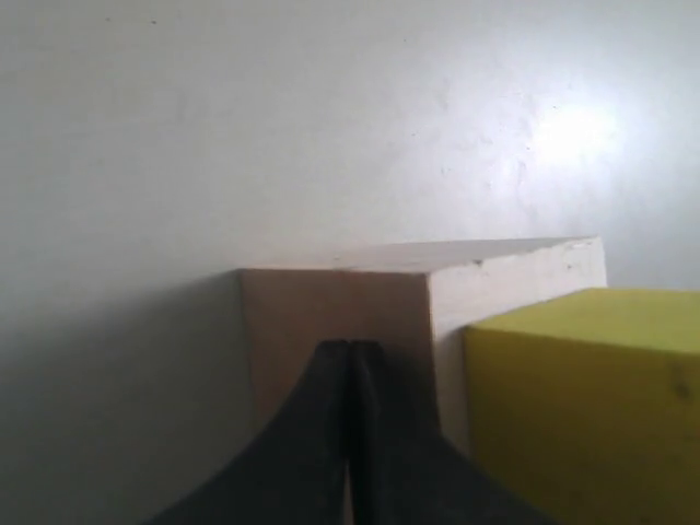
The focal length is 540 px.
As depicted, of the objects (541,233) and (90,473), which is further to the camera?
(541,233)

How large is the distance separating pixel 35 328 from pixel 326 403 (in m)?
0.085

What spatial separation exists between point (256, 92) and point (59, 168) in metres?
0.064

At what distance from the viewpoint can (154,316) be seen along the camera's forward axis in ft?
0.497

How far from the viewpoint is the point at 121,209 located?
0.146 m

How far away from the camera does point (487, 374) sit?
109 mm

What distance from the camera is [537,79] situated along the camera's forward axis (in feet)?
0.927

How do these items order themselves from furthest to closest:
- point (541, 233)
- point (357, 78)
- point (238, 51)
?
point (541, 233)
point (357, 78)
point (238, 51)

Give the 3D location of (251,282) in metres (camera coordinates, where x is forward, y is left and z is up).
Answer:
(0.162, 0.029, -0.013)

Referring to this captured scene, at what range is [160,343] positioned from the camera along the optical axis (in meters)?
0.152

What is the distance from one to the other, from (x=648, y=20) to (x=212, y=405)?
38.3 centimetres

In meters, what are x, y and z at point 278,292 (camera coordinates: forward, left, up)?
(0.149, 0.019, -0.015)

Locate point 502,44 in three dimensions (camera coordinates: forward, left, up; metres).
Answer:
(0.263, -0.075, 0.094)

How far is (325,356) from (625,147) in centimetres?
31.2

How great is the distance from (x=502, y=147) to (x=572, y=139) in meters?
0.068

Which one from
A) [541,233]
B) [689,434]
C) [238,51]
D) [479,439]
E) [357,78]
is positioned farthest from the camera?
[541,233]

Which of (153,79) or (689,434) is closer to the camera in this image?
(689,434)

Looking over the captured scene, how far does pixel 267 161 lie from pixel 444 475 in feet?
0.414

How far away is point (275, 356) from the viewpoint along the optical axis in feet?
0.509

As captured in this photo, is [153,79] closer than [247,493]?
No

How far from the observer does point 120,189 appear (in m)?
0.146

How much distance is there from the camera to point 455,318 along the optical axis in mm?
110

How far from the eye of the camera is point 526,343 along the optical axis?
102 millimetres
